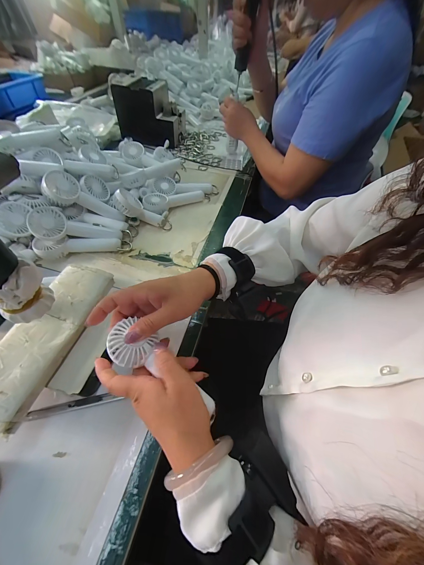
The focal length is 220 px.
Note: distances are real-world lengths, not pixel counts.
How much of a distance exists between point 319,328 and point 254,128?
629 mm

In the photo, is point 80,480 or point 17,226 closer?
point 80,480

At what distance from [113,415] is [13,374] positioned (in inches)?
4.74

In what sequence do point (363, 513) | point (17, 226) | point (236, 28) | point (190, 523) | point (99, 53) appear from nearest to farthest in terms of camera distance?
point (363, 513), point (190, 523), point (17, 226), point (236, 28), point (99, 53)

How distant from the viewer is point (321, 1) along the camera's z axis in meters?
0.411

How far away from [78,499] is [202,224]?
1.535 ft

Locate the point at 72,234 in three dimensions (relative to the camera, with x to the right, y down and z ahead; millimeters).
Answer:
(-261, -89, 417)

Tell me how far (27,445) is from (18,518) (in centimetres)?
6.2

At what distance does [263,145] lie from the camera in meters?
0.605

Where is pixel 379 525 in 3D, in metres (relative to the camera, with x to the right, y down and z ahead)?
(0.093, 0.135, 0.124)

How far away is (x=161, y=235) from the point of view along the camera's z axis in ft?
1.554

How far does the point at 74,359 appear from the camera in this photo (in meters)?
0.282

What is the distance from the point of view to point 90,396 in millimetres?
285

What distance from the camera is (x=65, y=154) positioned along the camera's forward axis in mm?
478

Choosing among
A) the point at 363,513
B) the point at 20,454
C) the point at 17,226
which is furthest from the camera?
the point at 17,226

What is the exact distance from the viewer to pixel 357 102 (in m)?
0.421

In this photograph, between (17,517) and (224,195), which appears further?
(224,195)

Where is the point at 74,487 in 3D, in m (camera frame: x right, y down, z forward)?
(-0.146, 0.219, 0.237)

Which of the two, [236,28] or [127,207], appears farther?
[236,28]

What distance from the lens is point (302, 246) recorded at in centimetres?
33.8

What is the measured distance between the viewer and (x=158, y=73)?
2.786 ft

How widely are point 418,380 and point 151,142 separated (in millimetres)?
850

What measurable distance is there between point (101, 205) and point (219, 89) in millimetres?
905
